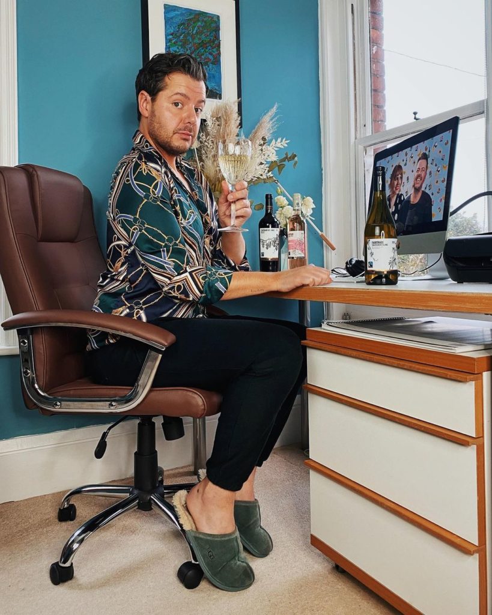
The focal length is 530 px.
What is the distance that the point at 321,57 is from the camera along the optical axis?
250cm

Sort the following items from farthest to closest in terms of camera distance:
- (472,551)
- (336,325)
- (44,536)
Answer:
(44,536)
(336,325)
(472,551)

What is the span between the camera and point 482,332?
122cm

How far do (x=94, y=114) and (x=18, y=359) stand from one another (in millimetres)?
951

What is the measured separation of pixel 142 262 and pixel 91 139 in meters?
0.82

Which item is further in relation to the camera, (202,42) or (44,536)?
(202,42)

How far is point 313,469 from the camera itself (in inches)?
55.1

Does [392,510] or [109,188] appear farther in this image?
[109,188]

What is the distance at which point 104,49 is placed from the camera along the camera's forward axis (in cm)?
201

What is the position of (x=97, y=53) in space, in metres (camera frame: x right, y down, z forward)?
(-0.56, -0.96, 2.00)

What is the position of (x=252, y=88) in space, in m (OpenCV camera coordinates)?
(0.03, -0.97, 2.34)

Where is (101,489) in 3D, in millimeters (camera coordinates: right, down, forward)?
(-449, 565, 1646)

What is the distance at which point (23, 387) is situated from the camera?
4.65 ft

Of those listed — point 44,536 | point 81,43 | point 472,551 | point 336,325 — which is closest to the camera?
point 472,551

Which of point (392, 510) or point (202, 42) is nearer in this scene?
point (392, 510)

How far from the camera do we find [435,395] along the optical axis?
1041mm

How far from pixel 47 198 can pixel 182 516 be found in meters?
0.99

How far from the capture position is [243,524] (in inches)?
59.1

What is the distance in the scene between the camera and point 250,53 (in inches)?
92.0

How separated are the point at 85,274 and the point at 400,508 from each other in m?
1.16

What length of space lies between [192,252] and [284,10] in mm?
1537

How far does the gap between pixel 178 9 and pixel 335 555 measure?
2062 millimetres

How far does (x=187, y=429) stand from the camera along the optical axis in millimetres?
2240
